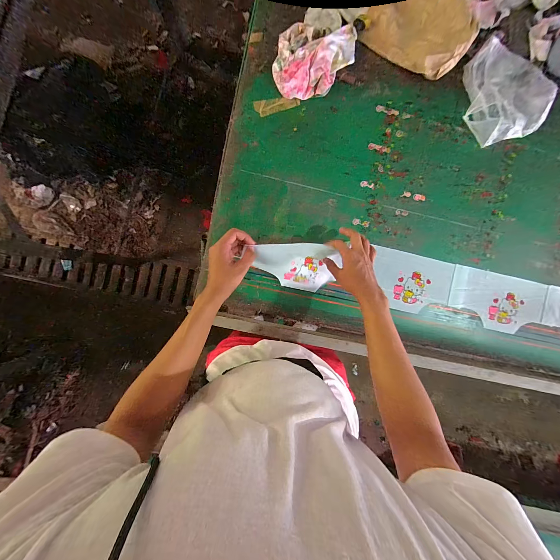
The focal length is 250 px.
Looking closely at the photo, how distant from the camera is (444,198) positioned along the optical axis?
2.212 feet

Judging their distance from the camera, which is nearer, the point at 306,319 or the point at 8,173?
the point at 306,319

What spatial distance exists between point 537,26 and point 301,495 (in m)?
1.214

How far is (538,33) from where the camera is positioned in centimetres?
68.2

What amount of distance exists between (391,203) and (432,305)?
0.296 meters

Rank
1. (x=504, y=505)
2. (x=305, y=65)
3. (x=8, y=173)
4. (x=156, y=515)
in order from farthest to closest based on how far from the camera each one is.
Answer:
1. (x=8, y=173)
2. (x=305, y=65)
3. (x=504, y=505)
4. (x=156, y=515)

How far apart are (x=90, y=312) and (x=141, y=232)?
601mm

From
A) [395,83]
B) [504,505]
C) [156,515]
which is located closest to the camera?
[156,515]

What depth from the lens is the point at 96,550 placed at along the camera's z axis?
157mm

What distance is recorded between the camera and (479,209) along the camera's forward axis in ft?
2.232

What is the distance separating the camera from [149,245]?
1.605 metres

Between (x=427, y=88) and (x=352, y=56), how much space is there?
22.7 cm

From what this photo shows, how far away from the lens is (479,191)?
0.680m

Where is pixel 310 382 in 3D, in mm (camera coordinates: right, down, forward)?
(51, 174, 423)

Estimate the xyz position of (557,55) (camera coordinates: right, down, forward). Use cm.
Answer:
(76.5, -62.0, 69.0)

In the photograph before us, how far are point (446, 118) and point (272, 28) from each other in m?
0.527

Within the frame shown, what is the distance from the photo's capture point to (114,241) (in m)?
1.534

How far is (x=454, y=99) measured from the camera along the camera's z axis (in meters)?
0.691

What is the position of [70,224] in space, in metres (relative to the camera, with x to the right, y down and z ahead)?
(-1.267, -0.334, 1.513)

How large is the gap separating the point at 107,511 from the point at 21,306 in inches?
59.77

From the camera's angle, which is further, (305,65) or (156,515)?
(305,65)

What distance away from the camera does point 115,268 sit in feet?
5.138
